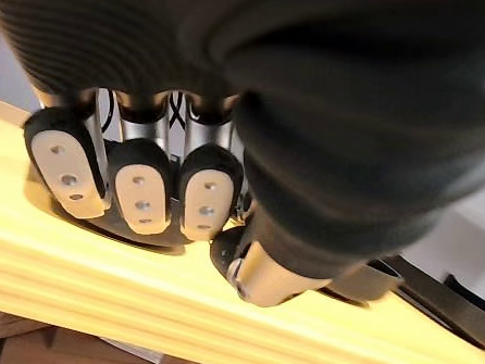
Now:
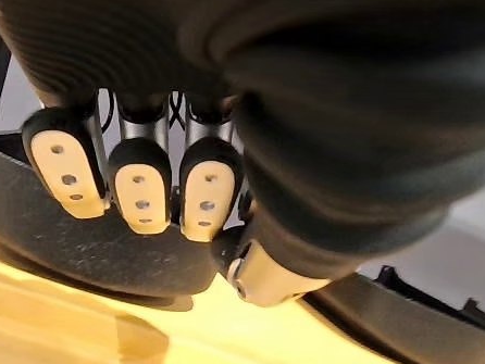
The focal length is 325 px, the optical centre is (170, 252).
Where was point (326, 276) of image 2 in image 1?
on the gripper
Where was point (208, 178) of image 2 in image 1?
[207, 186]
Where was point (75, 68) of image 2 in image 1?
on the gripper
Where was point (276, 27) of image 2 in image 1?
on the gripper
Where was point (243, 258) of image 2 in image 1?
on the gripper
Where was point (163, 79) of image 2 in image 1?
on the gripper
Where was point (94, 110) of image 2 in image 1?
on the gripper
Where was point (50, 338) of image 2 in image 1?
[118, 267]
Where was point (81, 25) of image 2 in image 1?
on the gripper
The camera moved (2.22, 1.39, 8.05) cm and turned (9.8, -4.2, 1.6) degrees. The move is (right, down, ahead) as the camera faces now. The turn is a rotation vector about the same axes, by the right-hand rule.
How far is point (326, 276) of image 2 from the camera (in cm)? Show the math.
Match in image 1: it moves with the camera, so can't triangulate
Depth by eye ≈ 8.2 cm
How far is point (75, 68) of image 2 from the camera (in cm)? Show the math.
Match in image 1: it moves with the camera, so can't triangulate
Depth by eye ≈ 7.4 cm
